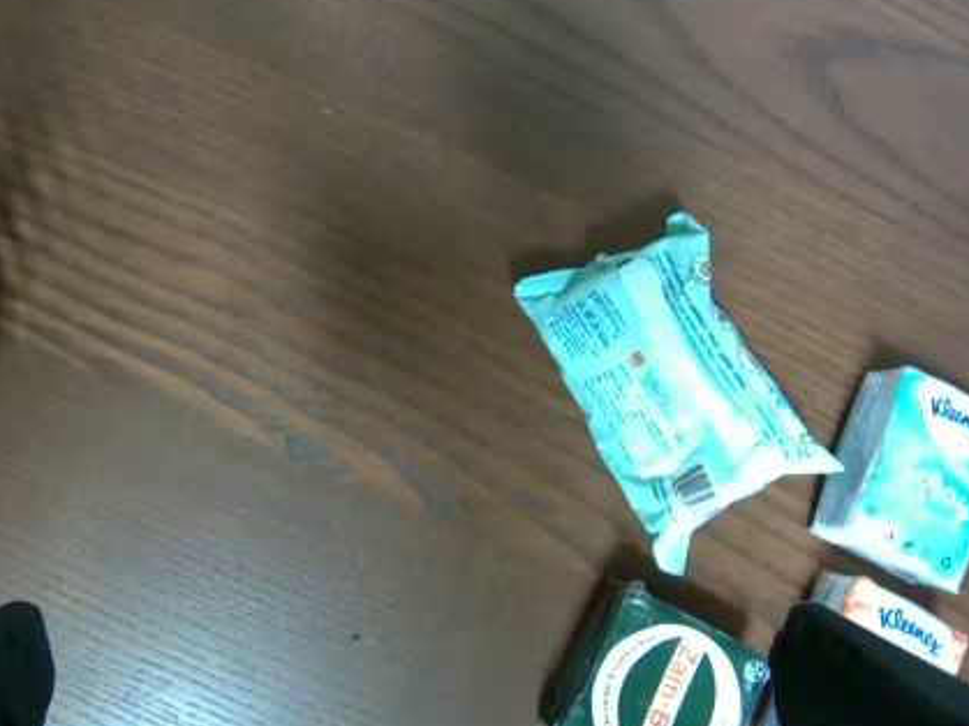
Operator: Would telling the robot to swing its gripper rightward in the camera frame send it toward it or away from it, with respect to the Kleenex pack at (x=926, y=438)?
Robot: toward it
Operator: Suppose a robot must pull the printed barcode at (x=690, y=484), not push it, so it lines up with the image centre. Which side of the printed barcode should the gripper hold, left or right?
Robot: left
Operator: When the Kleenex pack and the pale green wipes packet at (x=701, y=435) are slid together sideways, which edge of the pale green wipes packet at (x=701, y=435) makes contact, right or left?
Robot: right
